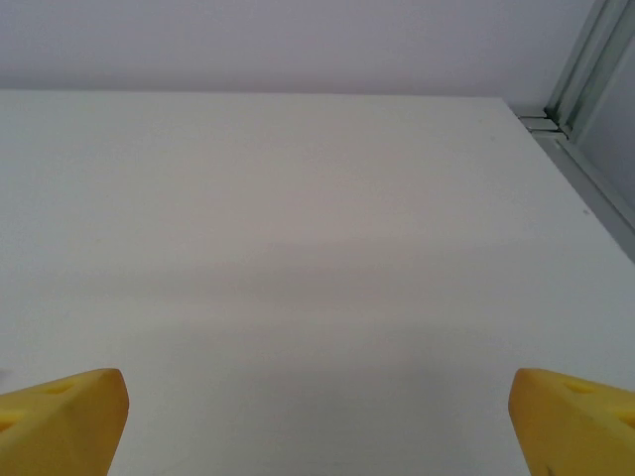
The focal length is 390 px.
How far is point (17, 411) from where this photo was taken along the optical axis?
6.9 cm

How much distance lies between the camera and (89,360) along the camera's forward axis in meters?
0.199

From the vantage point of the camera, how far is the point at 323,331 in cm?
21.6

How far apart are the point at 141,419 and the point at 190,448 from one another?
0.093 feet

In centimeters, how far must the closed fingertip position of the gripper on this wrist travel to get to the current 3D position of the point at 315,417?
10.1

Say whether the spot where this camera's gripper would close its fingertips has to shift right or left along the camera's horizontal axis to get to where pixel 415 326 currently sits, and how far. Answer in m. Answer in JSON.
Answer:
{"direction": "right", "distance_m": 0.053}

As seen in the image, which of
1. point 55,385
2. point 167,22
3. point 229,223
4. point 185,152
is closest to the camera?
point 55,385

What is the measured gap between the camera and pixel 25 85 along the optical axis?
17.88 inches

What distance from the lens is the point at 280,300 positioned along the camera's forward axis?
230 millimetres

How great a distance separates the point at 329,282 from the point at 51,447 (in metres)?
0.182

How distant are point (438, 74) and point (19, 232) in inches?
17.21

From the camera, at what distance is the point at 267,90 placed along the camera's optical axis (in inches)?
18.18

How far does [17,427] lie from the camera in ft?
0.210

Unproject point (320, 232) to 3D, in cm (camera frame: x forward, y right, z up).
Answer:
(27.3, 0.1, 0.4)

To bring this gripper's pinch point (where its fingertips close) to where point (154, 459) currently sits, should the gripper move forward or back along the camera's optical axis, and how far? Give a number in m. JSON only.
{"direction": "forward", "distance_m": 0.073}

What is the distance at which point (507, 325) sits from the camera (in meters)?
0.222

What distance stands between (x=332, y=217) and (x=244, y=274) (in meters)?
0.080

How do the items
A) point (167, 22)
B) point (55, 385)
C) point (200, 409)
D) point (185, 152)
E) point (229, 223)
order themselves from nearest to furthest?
point (55, 385), point (200, 409), point (229, 223), point (185, 152), point (167, 22)

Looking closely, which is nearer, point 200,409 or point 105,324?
point 200,409

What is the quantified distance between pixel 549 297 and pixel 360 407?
139mm

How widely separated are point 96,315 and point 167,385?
6.5 cm

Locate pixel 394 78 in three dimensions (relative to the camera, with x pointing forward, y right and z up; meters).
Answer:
(0.456, 0.089, 0.188)

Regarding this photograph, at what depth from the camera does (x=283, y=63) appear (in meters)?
0.443

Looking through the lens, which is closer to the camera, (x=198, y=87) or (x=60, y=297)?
(x=60, y=297)

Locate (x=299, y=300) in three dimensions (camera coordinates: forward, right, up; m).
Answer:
(0.231, -0.012, -0.037)

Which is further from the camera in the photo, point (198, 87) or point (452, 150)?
point (198, 87)

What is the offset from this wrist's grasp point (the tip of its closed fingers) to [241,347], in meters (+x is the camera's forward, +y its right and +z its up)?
(0.114, -0.042, -0.023)
